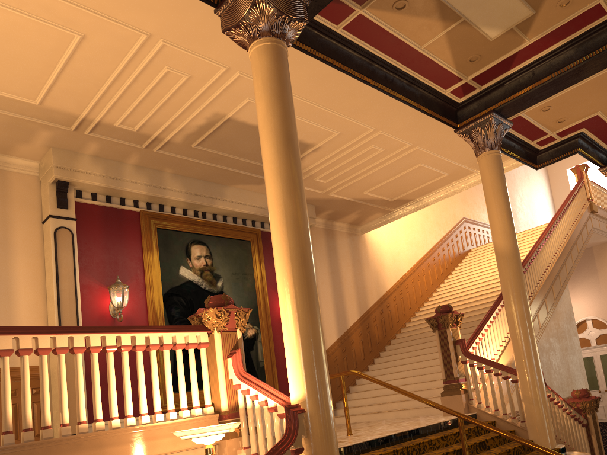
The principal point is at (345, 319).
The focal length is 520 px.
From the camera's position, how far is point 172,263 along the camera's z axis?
9037 millimetres

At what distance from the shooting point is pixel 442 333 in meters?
8.33

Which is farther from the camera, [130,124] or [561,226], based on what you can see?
[561,226]

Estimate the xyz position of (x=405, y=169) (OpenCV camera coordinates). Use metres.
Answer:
(1.17, -2.98, 10.21)

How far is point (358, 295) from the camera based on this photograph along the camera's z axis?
1283 centimetres

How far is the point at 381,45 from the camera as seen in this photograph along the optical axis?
247 inches

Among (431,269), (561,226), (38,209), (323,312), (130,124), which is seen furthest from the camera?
(431,269)

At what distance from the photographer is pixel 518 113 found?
8.37 meters

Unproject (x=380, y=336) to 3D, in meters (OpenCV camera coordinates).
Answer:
(0.93, 0.45, 13.09)

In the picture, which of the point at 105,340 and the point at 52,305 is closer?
the point at 105,340

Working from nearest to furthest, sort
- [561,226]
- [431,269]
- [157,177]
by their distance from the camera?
[157,177]
[561,226]
[431,269]

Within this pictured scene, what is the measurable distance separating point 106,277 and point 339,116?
4414 mm

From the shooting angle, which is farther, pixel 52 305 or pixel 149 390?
pixel 149 390

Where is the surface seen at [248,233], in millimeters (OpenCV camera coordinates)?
(-1947, -1714, 10320)

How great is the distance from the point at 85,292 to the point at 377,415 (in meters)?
5.57

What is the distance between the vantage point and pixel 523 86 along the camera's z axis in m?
7.28

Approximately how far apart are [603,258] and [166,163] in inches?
554

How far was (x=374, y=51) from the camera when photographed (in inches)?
249

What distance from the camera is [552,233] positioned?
1258cm

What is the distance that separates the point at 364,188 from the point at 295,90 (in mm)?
3924

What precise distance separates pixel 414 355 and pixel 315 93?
648cm

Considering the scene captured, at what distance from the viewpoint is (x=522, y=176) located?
2207 cm

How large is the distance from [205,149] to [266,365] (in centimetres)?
410
